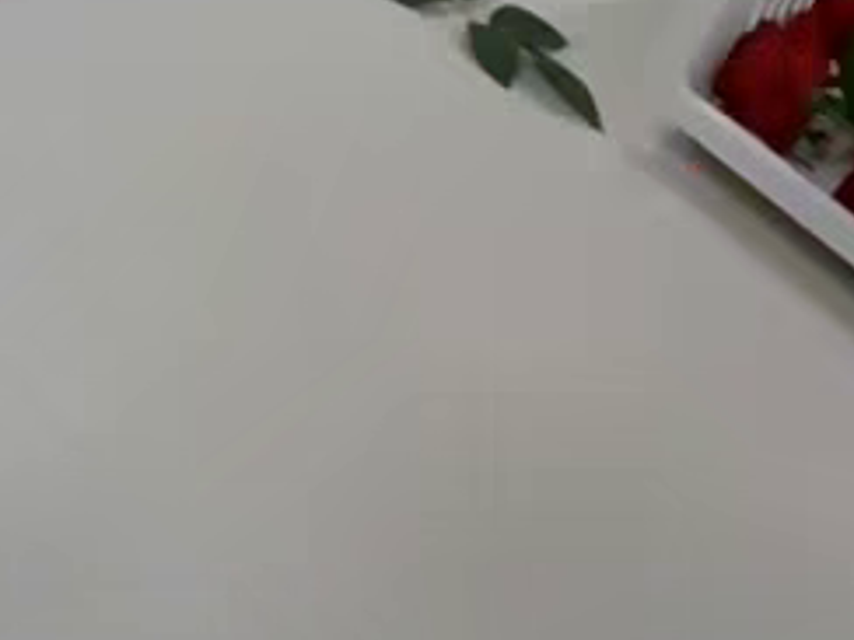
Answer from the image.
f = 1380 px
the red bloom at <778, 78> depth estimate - 852 mm.
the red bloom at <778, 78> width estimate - 60 mm.
